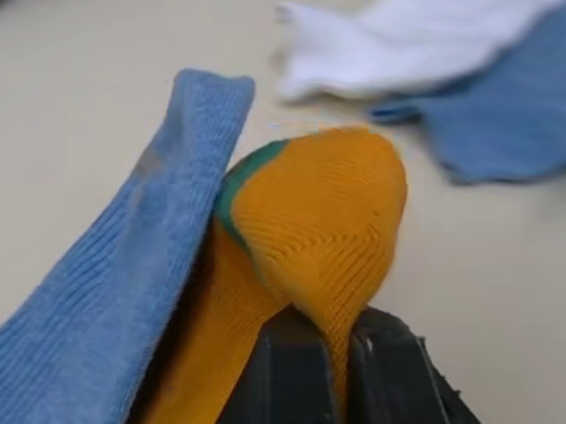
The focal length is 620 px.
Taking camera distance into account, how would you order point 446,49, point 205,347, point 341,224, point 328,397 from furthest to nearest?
point 446,49
point 205,347
point 341,224
point 328,397

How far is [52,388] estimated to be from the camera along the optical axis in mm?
120

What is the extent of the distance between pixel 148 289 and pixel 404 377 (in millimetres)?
64

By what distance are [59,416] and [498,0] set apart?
0.278m

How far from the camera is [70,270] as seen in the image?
0.137m

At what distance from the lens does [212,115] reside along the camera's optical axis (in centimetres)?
13.6

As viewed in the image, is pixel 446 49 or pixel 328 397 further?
pixel 446 49

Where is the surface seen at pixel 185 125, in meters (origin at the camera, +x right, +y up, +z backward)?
(-0.021, 0.019, -0.136)

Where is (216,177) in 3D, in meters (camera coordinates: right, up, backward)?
(-0.013, 0.007, -0.124)

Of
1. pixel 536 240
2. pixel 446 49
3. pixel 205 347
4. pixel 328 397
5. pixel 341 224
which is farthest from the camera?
pixel 446 49

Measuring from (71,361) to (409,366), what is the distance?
79mm

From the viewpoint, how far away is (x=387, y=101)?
0.265 metres

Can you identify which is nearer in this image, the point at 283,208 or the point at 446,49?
the point at 283,208

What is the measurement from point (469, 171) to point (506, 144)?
2.3 cm

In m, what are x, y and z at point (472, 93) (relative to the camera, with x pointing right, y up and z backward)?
(0.080, 0.050, -0.269)

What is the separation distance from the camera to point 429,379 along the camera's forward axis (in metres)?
0.071

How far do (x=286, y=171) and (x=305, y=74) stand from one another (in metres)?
0.188

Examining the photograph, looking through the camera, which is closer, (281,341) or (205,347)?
(281,341)

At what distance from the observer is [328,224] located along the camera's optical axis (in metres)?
0.091

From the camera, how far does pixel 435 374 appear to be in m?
0.074

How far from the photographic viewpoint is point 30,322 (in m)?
0.131

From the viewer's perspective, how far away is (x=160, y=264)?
12.0 centimetres

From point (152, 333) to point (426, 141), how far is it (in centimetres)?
16.8
